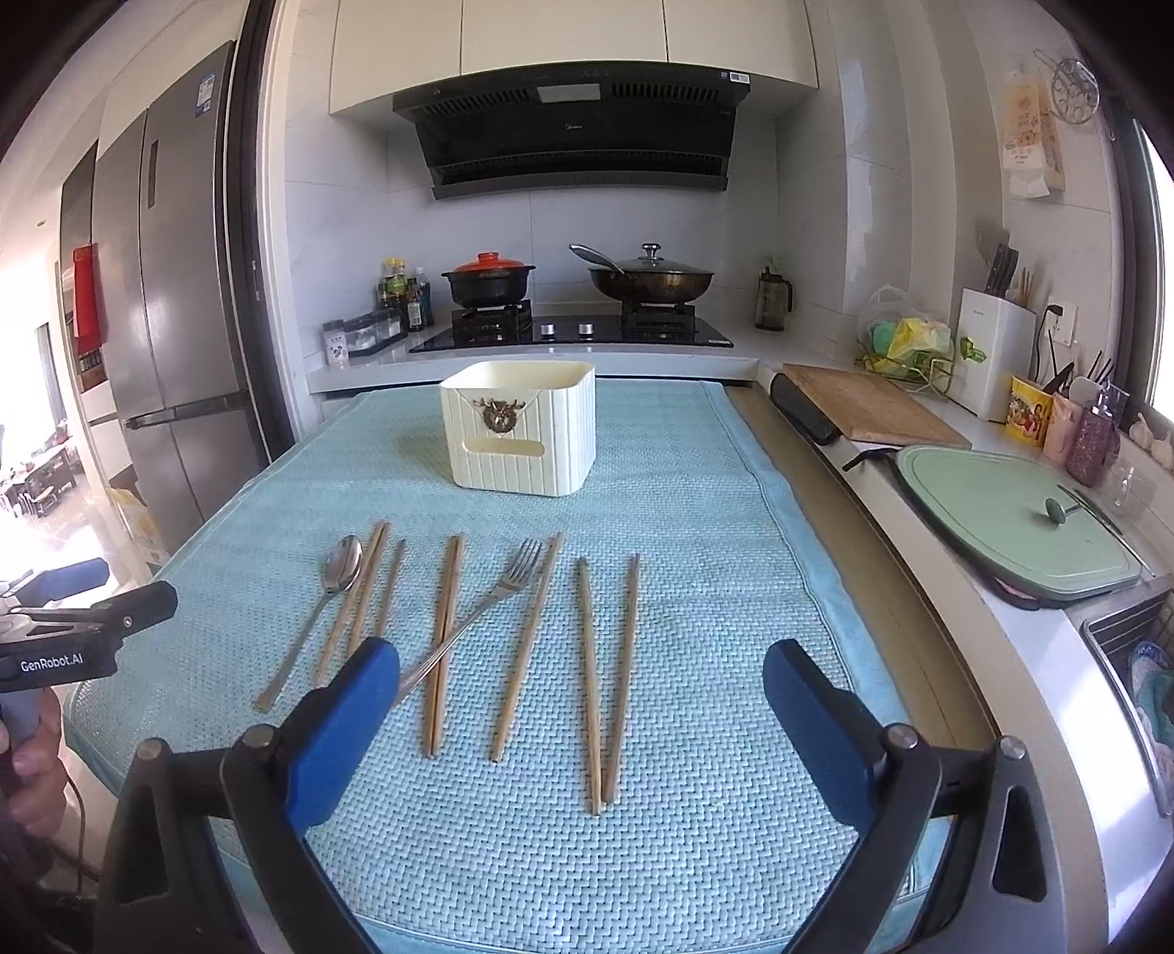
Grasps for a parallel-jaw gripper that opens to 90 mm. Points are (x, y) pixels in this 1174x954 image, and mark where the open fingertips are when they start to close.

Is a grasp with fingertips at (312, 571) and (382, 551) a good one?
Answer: Yes

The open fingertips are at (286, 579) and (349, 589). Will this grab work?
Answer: No

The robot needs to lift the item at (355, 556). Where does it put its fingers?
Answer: [[322, 568], [369, 572]]

